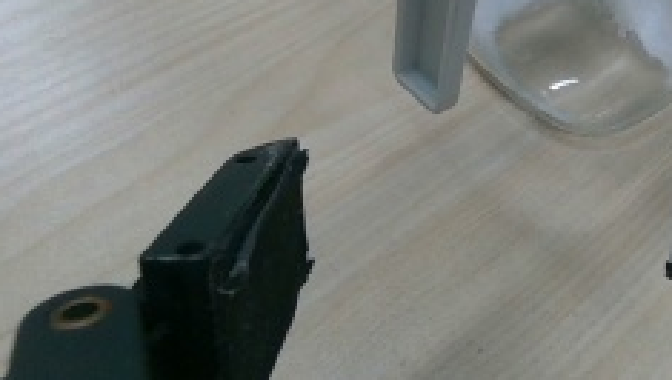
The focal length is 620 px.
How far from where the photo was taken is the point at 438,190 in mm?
172

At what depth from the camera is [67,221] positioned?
173 mm

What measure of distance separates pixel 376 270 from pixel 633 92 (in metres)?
0.10

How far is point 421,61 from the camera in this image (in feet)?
0.54

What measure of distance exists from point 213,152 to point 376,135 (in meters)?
0.05

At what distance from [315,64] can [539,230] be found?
0.304ft

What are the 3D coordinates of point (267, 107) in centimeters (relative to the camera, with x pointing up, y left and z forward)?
(2.6, 2.0, 19.5)

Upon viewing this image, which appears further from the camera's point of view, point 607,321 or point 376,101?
point 376,101

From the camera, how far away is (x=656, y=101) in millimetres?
184

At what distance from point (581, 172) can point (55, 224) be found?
0.14 m

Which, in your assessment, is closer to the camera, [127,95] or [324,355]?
[324,355]

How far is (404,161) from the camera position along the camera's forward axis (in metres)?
0.18

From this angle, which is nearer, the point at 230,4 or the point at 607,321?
the point at 607,321

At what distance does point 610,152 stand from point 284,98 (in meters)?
0.10

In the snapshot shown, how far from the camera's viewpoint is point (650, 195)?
166mm

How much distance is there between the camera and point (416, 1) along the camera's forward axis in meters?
0.15

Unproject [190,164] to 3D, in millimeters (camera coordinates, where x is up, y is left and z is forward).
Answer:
(8, 40, 183)

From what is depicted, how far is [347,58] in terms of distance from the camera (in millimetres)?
209

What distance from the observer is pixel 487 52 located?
196mm

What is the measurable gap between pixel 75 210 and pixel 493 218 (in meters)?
0.11

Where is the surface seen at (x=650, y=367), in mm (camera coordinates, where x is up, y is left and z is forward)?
(-41, -72, 137)
